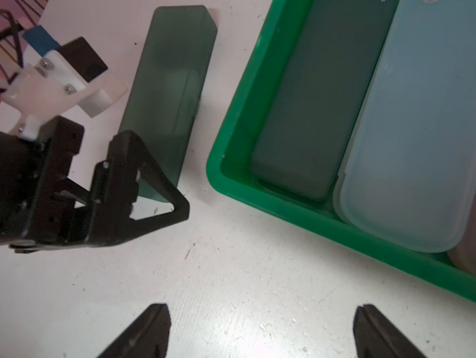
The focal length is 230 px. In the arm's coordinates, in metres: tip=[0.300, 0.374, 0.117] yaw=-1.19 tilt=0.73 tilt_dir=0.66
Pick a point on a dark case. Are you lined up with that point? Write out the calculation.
Dark case: pixel (315, 98)
Where the gripper would land, going straight down: (300, 282)
Offset right in the image ~ 0.020 m
Offset up in the image ~ 0.137 m
Image right, in the arm's axes = (cos(yaw), sin(yaw)) = (cos(-1.19), sin(-1.19)) = (0.372, -0.928)
Image up, in the arm's axes = (-sin(yaw), cos(yaw)) = (0.928, 0.372)
Move = offset right * image right + offset up * image up = 0.020 * (0.372, -0.928) + 0.137 * (0.928, 0.372) = (0.135, 0.032) m
Goal = tip + move = (0.300, 0.374) + (0.135, 0.032) = (0.435, 0.406) m
Distance to move = sqrt(0.135**2 + 0.032**2) = 0.139 m
Lined up (within 0.02 m)? 0.139 >= 0.02, so no
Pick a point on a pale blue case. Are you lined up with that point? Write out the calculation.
Pale blue case: pixel (422, 123)
Where the gripper would land, going straight down: (300, 282)
Offset right in the image ~ 0.095 m
Offset up in the image ~ 0.108 m
Image right, in the arm's axes = (cos(yaw), sin(yaw)) = (cos(-1.19), sin(-1.19)) = (0.372, -0.928)
Image up, in the arm's axes = (-sin(yaw), cos(yaw)) = (0.928, 0.372)
Move = offset right * image right + offset up * image up = 0.095 * (0.372, -0.928) + 0.108 * (0.928, 0.372) = (0.136, -0.048) m
Goal = tip + move = (0.300, 0.374) + (0.136, -0.048) = (0.436, 0.326) m
Distance to move = sqrt(0.136**2 + (-0.048)**2) = 0.144 m
Lined up (within 0.02 m)? 0.144 >= 0.02, so no
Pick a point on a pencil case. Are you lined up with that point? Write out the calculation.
Pencil case: pixel (168, 87)
Where the gripper would land, going straight down: (300, 282)
Offset right in the image ~ -0.131 m
Offset up in the image ~ 0.176 m
Image right, in the arm's axes = (cos(yaw), sin(yaw)) = (cos(-1.19), sin(-1.19)) = (0.372, -0.928)
Image up, in the arm's axes = (-sin(yaw), cos(yaw)) = (0.928, 0.372)
Move = offset right * image right + offset up * image up = -0.131 * (0.372, -0.928) + 0.176 * (0.928, 0.372) = (0.115, 0.187) m
Goal = tip + move = (0.300, 0.374) + (0.115, 0.187) = (0.415, 0.561) m
Distance to move = sqrt(0.115**2 + 0.187**2) = 0.220 m
Lined up (within 0.02 m)? 0.220 >= 0.02, so no
